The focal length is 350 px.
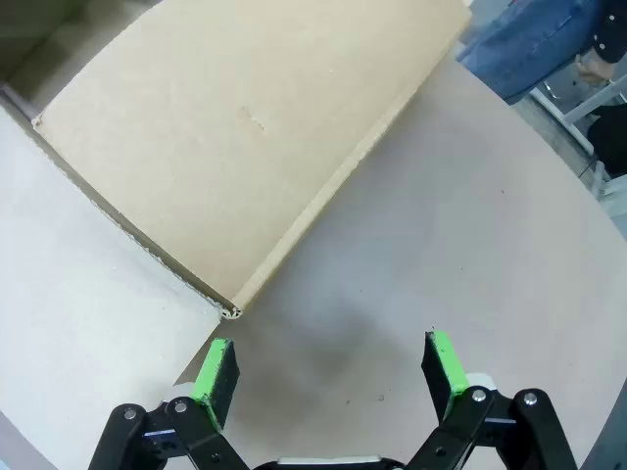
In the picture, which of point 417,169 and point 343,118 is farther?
point 417,169

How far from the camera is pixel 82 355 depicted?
137mm

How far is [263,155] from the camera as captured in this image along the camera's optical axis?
0.471 ft

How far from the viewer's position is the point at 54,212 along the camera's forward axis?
5.59 inches

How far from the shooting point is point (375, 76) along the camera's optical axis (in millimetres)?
161

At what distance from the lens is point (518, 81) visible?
66.1 cm

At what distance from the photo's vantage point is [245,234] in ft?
0.47

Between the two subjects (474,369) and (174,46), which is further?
(474,369)

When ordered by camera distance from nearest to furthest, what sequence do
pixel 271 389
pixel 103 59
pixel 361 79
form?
pixel 103 59 < pixel 361 79 < pixel 271 389

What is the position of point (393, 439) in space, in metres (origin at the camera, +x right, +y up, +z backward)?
(0.062, -0.155, -0.245)

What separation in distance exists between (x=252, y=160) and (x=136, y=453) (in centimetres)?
11.7

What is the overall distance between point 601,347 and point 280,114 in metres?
0.39

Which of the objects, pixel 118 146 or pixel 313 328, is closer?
pixel 118 146

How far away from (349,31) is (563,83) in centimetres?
190.5

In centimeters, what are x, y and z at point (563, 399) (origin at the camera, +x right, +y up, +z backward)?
(25.2, -15.9, -26.9)

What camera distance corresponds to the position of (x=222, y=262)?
14.0 centimetres

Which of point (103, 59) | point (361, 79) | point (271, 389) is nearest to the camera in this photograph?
point (103, 59)

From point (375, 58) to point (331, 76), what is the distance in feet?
0.10

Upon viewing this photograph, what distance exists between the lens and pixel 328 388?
24.5 centimetres

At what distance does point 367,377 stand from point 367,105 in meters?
0.19

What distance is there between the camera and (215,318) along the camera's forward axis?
5.81 inches

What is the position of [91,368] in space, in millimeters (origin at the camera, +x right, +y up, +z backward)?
(-105, -60, -137)

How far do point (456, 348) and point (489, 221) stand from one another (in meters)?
0.11
